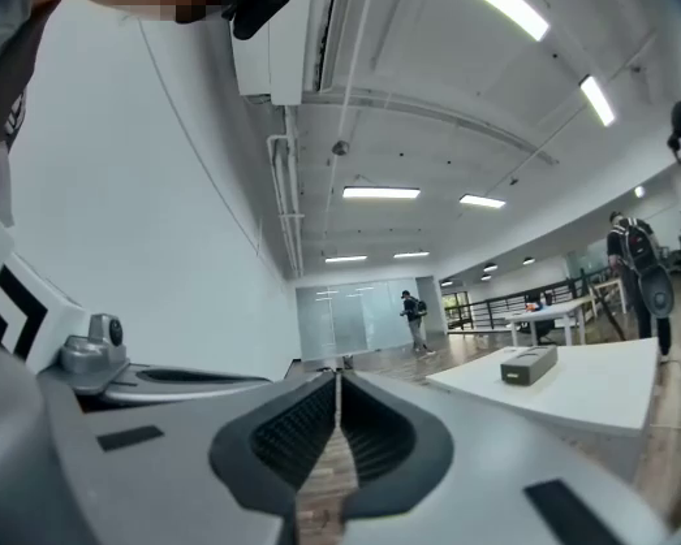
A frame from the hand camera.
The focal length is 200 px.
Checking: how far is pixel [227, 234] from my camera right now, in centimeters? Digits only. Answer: 162
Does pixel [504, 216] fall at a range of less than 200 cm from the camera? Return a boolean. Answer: false
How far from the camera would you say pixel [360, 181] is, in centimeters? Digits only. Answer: 349
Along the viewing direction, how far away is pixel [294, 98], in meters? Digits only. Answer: 1.28
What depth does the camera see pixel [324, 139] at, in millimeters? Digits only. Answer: 2515
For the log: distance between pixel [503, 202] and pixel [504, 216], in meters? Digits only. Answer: 1.20
